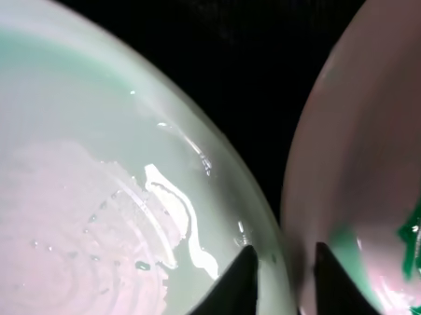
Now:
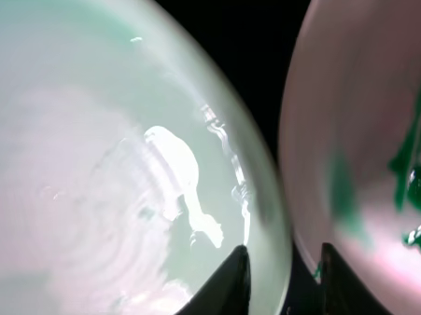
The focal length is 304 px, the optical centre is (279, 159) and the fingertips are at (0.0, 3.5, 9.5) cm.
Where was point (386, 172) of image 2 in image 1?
[395, 238]
